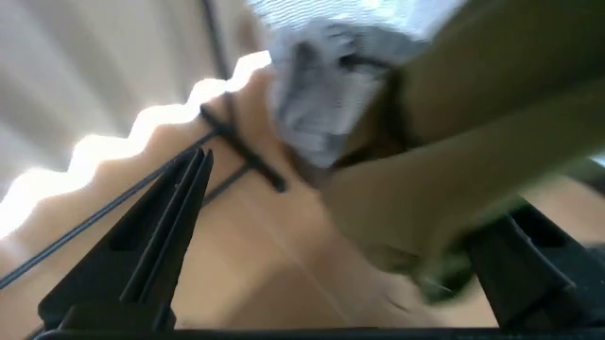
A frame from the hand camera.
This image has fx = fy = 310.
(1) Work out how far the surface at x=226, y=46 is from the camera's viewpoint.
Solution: 0.948 meters
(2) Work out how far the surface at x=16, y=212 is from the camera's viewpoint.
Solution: 0.794 meters
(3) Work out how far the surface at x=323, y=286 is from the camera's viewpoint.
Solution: 0.757 meters
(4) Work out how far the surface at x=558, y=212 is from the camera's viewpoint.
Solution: 0.854 meters
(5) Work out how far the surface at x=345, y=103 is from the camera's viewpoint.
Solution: 0.527 meters
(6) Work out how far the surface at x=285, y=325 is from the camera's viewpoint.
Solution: 0.706 meters
